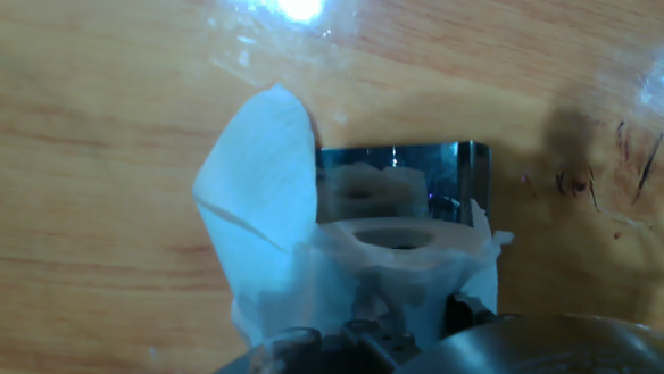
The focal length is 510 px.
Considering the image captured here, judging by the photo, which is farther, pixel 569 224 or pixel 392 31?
pixel 569 224

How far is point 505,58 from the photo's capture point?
28.5 cm

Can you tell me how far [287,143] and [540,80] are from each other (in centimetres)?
14.5

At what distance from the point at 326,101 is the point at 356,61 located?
0.03m

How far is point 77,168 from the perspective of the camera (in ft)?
0.97

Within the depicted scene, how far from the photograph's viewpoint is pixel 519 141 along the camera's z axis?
296 mm

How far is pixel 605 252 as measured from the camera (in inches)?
12.31

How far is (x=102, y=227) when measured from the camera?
1.000ft

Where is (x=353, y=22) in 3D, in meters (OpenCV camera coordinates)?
(0.011, -0.089, 0.279)

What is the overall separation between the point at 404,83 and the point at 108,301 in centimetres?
22.1

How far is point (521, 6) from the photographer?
0.28m

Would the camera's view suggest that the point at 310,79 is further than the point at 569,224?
No

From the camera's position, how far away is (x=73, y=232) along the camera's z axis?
0.30 meters

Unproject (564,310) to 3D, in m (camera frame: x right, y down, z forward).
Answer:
(0.144, 0.077, 0.322)

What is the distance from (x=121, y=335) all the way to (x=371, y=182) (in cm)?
18.4

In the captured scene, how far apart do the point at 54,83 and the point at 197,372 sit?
193 mm

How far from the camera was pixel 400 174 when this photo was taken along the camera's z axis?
29.4 cm

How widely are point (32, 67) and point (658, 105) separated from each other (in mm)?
348

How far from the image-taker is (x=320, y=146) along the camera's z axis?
29.5 cm

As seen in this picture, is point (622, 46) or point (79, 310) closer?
point (622, 46)

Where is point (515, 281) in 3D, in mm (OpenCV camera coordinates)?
(112, 58, 316)
